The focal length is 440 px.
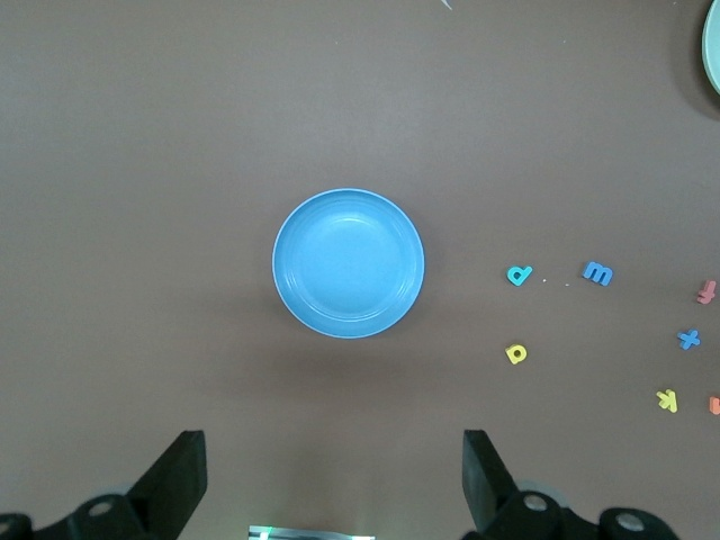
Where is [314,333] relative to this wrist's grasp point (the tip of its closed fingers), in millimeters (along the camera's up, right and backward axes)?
(-19, -58, -444)

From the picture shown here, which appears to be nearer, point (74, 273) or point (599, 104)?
point (599, 104)

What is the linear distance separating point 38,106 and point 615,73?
73.6 cm

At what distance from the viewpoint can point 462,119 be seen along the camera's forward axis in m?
0.557

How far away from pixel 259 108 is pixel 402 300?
1.015 feet

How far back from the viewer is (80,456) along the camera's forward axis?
0.641 meters

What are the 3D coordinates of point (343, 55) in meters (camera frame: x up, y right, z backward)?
(0.274, -0.025, -0.543)

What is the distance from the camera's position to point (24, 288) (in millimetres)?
595

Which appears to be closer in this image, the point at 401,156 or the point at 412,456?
the point at 401,156

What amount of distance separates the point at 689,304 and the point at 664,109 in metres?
0.267

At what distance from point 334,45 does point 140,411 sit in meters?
0.570

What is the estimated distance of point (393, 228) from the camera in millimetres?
573

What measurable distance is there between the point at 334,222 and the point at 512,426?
0.392 meters

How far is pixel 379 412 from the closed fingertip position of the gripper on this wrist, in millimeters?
486

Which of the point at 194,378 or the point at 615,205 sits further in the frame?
the point at 194,378

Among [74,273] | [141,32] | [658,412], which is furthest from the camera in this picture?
[658,412]

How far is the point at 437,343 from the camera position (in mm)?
611

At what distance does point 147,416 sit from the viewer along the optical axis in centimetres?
63.0

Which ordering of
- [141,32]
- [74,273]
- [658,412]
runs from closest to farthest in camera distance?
[141,32] < [74,273] < [658,412]

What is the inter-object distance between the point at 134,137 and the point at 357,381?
0.442 metres

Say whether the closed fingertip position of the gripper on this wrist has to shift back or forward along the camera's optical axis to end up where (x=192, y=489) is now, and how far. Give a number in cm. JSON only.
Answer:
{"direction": "back", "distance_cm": 2.4}

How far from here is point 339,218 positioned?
0.575 m

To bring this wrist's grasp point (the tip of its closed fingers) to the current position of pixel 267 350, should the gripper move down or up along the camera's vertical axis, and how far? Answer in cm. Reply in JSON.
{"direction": "down", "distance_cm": 4.4}

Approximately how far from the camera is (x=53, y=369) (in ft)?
2.022

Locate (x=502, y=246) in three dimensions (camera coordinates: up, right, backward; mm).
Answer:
(38, 187, -587)

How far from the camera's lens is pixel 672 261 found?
59.2cm

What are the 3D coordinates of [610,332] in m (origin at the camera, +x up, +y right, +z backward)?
(-0.081, 0.348, -0.610)
